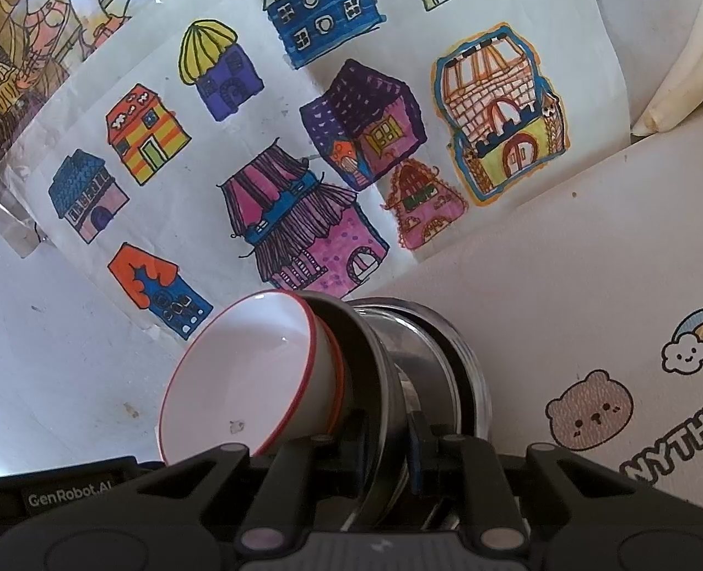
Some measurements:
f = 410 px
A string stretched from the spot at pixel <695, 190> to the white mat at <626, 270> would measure eight centimetres.
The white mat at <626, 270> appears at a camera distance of eighteen centimetres.
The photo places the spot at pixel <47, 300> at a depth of twenty-three centimetres.
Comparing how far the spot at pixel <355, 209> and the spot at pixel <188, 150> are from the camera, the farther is the spot at pixel <355, 209>.
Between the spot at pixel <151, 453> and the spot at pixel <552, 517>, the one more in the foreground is the spot at pixel <552, 517>.
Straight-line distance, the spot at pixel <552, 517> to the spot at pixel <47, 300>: thirty-one centimetres.
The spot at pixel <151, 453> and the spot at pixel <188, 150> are twenty-nine centimetres apart.
